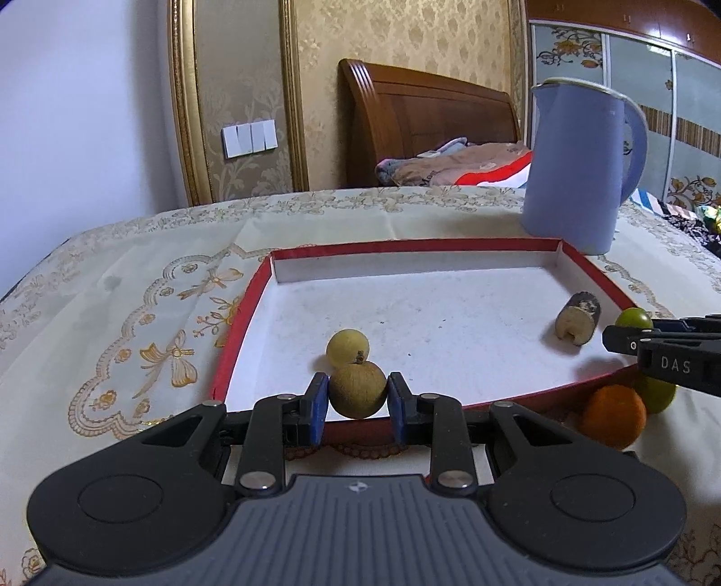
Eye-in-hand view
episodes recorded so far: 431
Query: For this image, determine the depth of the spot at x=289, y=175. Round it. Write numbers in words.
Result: One hundred one centimetres.
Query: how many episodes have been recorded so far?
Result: 431 episodes have been recorded so far.
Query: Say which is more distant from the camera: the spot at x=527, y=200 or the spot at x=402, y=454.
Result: The spot at x=527, y=200.
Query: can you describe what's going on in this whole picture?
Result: a black gripper is holding a small round brown fruit over a white tray with a red rim, on a table with a cream patterned cloth. another round brown fruit and a short dark stubby piece with a pale end sit in the tray, while an orange fruit and some green ones are off to the right next to a second gripper. a blue pitcher stands behind the tray, and there's a wooden headboard and bedding in the background.
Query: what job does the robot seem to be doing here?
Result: it looks like it's moving small round fruits into or out of the tray.
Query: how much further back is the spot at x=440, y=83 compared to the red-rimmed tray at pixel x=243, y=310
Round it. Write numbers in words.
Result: One hundred sixteen centimetres.
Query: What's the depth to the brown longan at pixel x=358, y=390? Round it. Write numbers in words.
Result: Fourteen centimetres.
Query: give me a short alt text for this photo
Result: a black gripper pinching a small brown fruit above a red-rimmed white tray on a patterned tablecloth.
